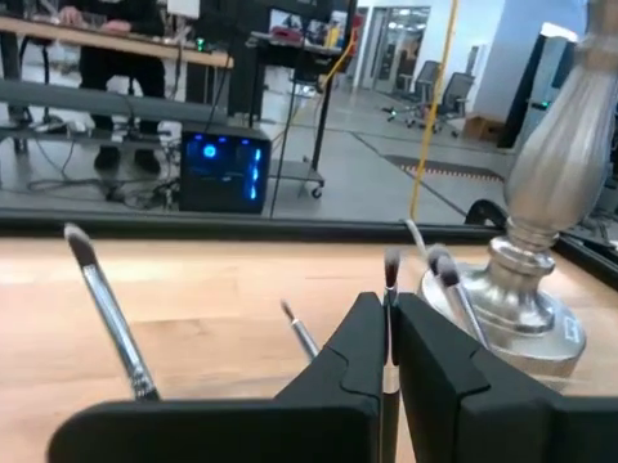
**Question:** I'd like the distance from the camera to the spot at (218, 88). (Unit: m) Tell me briefly.
**Answer:** Depth: 2.54 metres.

**Question:** I'd like the distance from the camera to the spot at (554, 35). (Unit: m) Tell me briefly.
**Answer:** Depth: 4.78 metres.

**Question:** I'd like the distance from the camera to the spot at (142, 194). (Unit: m) Tell me briefly.
**Answer:** Depth: 2.50 metres.

**Question:** I'd like the distance from the camera to the spot at (25, 401). (Unit: m) Tell me briefly.
**Answer:** Depth: 0.21 metres.

**Question:** I'd like the distance from the camera to the spot at (558, 295). (Unit: m) Tell me briefly.
**Answer:** Depth: 0.42 metres.

**Question:** I'd like the distance from the camera to the spot at (22, 167). (Unit: m) Tell me briefly.
**Answer:** Depth: 2.53 metres.

